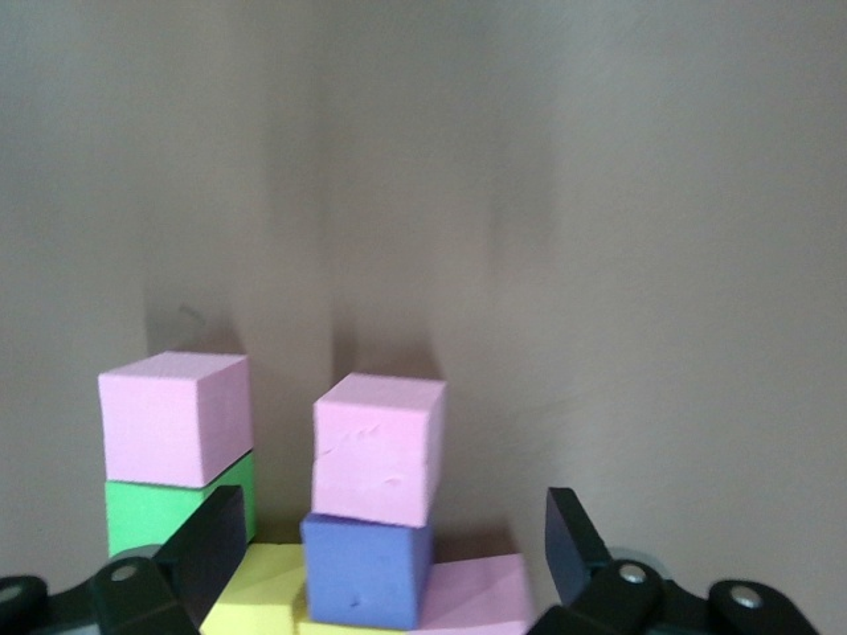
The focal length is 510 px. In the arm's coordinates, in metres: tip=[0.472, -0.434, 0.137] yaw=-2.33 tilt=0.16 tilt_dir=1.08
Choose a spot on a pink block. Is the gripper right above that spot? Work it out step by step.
Pink block: pixel (178, 426)
Where the gripper would land: (437, 418)
Gap right in the image ≈ -0.139 m
Gap up in the image ≈ -0.005 m
Image right, in the arm's axes = (cos(yaw), sin(yaw)) = (cos(-2.33), sin(-2.33)) = (-0.688, -0.725)
Image up, in the arm's axes = (-sin(yaw), cos(yaw)) = (0.725, -0.688)
Move = gap right × image right + gap up × image up = -0.139 × (-0.688, -0.725) + (-0.005) × (0.725, -0.688) = (0.092, 0.104) m
New position = tip + move = (0.472, -0.434) + (0.092, 0.104) = (0.564, -0.330) m
Distance to move = √(0.092² + 0.104²) = 0.139 m
Lined up (within 0.02 m)? 0.139 ≥ 0.02, so no
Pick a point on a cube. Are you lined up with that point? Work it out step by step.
Cube: pixel (474, 595)
Where the gripper would land: (437, 418)
Gap right in the image ≈ 0.017 m
Gap up in the image ≈ -0.111 m
Image right, in the arm's axes = (cos(yaw), sin(yaw)) = (cos(-2.33), sin(-2.33)) = (-0.688, -0.725)
Image up, in the arm's axes = (-sin(yaw), cos(yaw)) = (0.725, -0.688)
Move = gap right × image right + gap up × image up = 0.017 × (-0.688, -0.725) + (-0.111) × (0.725, -0.688) = (-0.092, 0.064) m
New position = tip + move = (0.472, -0.434) + (-0.092, 0.064) = (0.380, -0.370) m
Distance to move = √((-0.092)² + 0.064²) = 0.112 m
Lined up (within 0.02 m)? 0.112 ≥ 0.02, so no
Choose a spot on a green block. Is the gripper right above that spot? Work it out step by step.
Green block: pixel (146, 515)
Where the gripper would land: (437, 418)
Gap right in the image ≈ -0.161 m
Gap up in the image ≈ -0.056 m
Image right, in the arm's axes = (cos(yaw), sin(yaw)) = (cos(-2.33), sin(-2.33)) = (-0.688, -0.725)
Image up, in the arm's axes = (-sin(yaw), cos(yaw)) = (0.725, -0.688)
Move = gap right × image right + gap up × image up = -0.161 × (-0.688, -0.725) + (-0.056) × (0.725, -0.688) = (0.070, 0.155) m
New position = tip + move = (0.472, -0.434) + (0.070, 0.155) = (0.542, -0.279) m
Distance to move = √(0.070² + 0.155²) = 0.170 m
Lined up (within 0.02 m)? 0.170 ≥ 0.02, so no
